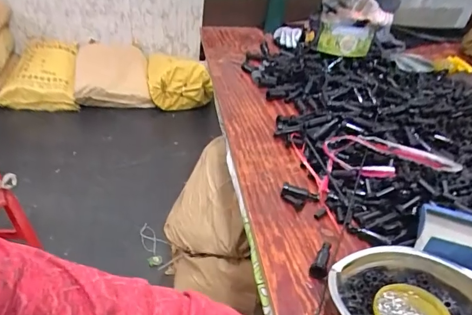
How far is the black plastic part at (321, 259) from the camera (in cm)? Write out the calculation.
Edge pixels: (325, 241), (317, 280)
True size ~ 5.8 cm
Size in pixels = sqrt((325 - 317)**2 + (280 - 241)**2) = 40 px
Focal length ~ 390 px
Distance from the camera = focal length * true size / size in pixels = 390 * 5.8 / 40 = 56.5 cm
